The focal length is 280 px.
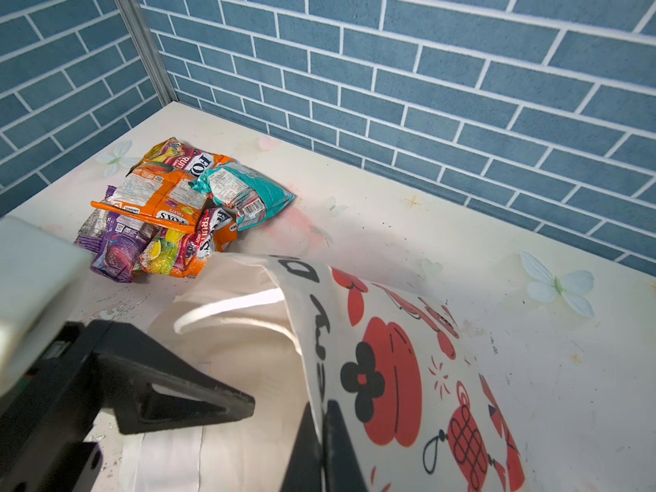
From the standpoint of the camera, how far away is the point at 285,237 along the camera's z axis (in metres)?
0.479

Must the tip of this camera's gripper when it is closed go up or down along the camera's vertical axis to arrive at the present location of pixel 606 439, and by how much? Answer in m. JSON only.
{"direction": "down", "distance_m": 0.154}

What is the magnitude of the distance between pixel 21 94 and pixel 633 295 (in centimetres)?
106.7

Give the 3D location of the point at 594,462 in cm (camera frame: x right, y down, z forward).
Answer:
(29.7, 22.6, 30.8)

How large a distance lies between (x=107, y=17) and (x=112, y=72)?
0.093m

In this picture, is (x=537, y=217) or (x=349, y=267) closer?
(x=349, y=267)

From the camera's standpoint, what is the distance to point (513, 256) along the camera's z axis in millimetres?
460

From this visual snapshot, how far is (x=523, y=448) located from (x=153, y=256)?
529 millimetres

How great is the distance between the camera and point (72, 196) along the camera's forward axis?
1.711 ft

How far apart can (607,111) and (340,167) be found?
385mm

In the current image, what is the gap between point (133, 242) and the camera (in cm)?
40.9

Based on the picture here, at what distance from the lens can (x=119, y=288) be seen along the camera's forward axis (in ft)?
1.358

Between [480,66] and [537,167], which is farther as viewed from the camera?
[537,167]

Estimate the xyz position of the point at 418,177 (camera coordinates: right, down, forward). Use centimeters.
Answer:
(17.6, -12.3, 55.4)

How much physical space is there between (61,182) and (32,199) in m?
0.054

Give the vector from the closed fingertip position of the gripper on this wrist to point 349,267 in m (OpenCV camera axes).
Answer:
(0.039, -0.021, 0.354)

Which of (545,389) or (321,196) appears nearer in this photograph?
(545,389)

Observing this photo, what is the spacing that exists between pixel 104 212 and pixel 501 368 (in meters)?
0.607

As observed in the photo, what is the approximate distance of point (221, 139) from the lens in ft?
2.057

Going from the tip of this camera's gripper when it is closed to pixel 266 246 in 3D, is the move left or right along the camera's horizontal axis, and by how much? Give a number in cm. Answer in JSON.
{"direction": "left", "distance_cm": 10.0}

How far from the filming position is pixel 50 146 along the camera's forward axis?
55.8 centimetres

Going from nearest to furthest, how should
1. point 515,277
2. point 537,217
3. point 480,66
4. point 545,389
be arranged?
point 545,389
point 480,66
point 515,277
point 537,217

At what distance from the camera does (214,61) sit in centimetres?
60.3

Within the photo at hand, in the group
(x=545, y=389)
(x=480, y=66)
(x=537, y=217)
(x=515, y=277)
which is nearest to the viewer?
(x=545, y=389)

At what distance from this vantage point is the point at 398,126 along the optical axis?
0.506 metres

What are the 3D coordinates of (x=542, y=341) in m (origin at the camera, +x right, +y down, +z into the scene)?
(0.292, 0.123, 0.384)

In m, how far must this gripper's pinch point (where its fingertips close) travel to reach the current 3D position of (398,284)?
0.356
